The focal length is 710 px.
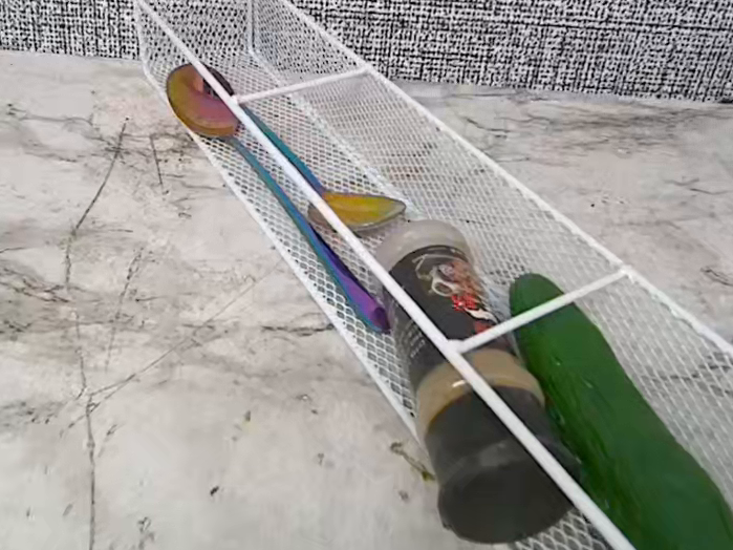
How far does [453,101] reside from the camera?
0.456 m

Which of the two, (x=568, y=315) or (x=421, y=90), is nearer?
(x=568, y=315)

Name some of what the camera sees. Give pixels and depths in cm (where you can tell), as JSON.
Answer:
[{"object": "cucumber", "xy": [638, 445], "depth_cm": 22.1}, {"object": "long white tray", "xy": [399, 142]}]

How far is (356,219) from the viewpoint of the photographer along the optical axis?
0.320 metres

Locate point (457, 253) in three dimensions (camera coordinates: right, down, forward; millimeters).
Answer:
(32, -8, 269)

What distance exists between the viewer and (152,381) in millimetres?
261

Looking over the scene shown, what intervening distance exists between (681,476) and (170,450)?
15.7 centimetres

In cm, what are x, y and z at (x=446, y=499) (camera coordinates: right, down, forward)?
(2.1, 5.9, 20.9)

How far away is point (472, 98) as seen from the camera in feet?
1.513

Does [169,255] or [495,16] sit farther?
[495,16]

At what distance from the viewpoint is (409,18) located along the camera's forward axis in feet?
1.579

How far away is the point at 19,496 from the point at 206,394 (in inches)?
2.79

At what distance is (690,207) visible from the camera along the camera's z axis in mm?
390

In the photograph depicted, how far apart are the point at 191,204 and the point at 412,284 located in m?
0.142

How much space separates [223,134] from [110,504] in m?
0.215

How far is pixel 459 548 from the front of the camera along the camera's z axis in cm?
22.8

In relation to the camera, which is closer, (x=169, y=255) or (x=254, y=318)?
(x=254, y=318)

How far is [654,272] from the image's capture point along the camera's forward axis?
345 millimetres
